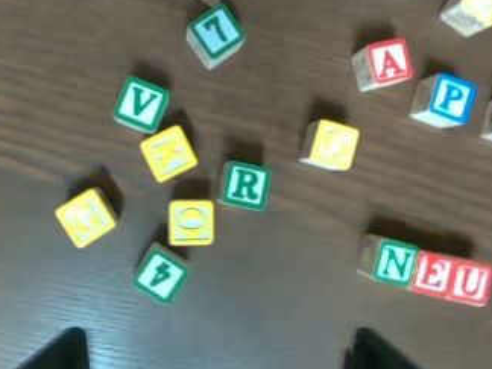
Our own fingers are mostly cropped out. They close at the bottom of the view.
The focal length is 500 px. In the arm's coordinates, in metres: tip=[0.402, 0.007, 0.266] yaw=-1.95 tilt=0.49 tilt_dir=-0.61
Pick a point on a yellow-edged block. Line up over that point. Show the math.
Yellow-edged block: pixel (189, 211)
Where the gripper would land: (169, 239)
Gap right in the picture ~ 0.014 m
Gap up in the picture ~ 0.019 m
Picture right, in the arm's axes = (cos(yaw), sin(yaw)) = (cos(-1.95), sin(-1.95)) = (-0.370, -0.929)
Picture up, in the arm's axes = (-sin(yaw), cos(yaw)) = (0.929, -0.370)
Move = gap right * picture right + gap up * picture up = 0.014 * (-0.370, -0.929) + 0.019 * (0.929, -0.370) = (0.012, -0.020) m
New position = tip + move = (0.402, 0.007) + (0.012, -0.020) = (0.414, -0.013) m
Length of the move = sqrt(0.012**2 + (-0.020)**2) = 0.023 m
Lined up before moving (within 0.02 m)? 0.023 >= 0.02, so no
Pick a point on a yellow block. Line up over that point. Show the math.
Yellow block: pixel (169, 155)
Where the gripper would land: (169, 239)
Gap right in the picture ~ 0.000 m
Gap up in the picture ~ 0.057 m
Picture right, in the arm's axes = (cos(yaw), sin(yaw)) = (cos(-1.95), sin(-1.95)) = (-0.370, -0.929)
Picture up, in the arm's axes = (-sin(yaw), cos(yaw)) = (0.929, -0.370)
Move = gap right * picture right + gap up * picture up = 0.000 * (-0.370, -0.929) + 0.057 * (0.929, -0.370) = (0.053, -0.021) m
New position = tip + move = (0.402, 0.007) + (0.053, -0.021) = (0.455, -0.014) m
Length of the move = sqrt(0.053**2 + (-0.021)**2) = 0.057 m
Lined up before moving (within 0.02 m)? 0.057 >= 0.02, so no
